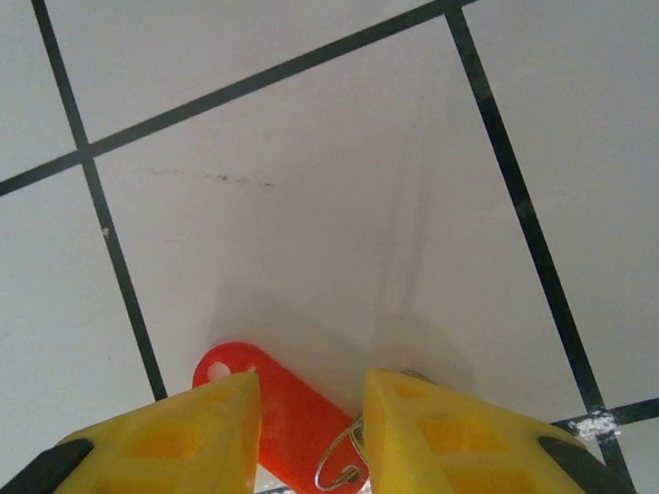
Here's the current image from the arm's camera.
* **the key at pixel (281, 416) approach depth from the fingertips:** 0.8 centimetres.
